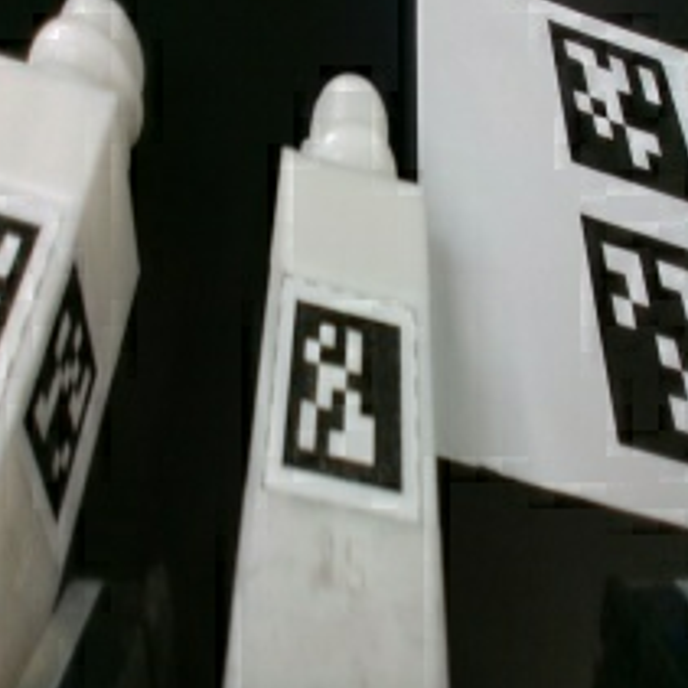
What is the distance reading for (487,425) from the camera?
12.8cm

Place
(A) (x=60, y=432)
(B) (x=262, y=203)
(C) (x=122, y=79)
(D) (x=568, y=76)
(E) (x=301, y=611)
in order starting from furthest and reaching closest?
1. (D) (x=568, y=76)
2. (B) (x=262, y=203)
3. (C) (x=122, y=79)
4. (A) (x=60, y=432)
5. (E) (x=301, y=611)

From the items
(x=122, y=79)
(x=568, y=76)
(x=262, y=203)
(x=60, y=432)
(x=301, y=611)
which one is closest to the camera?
(x=301, y=611)

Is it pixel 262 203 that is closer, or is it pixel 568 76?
pixel 262 203

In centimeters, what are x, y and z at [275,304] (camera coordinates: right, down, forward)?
(-1.2, -0.4, 9.2)

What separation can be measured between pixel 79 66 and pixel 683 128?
0.654 ft

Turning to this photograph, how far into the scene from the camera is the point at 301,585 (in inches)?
2.94

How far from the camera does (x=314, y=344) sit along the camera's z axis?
0.091 m

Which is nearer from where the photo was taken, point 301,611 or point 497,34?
point 301,611

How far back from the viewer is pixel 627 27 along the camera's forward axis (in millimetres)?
211

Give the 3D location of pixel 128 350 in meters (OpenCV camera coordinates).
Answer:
(-0.050, 0.001, 0.120)

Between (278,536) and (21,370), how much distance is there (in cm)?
4.3

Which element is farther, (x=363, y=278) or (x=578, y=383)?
(x=578, y=383)

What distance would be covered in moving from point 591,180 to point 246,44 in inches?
4.58

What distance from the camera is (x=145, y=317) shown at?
124 mm

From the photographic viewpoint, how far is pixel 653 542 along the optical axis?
124mm

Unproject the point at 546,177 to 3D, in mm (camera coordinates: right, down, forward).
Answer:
(66, -30, 167)

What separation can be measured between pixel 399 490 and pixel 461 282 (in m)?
0.070

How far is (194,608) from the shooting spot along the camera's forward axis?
3.98 inches

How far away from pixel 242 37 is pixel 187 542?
0.101m

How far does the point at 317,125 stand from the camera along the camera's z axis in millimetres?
124

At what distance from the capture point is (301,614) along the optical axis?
0.073m
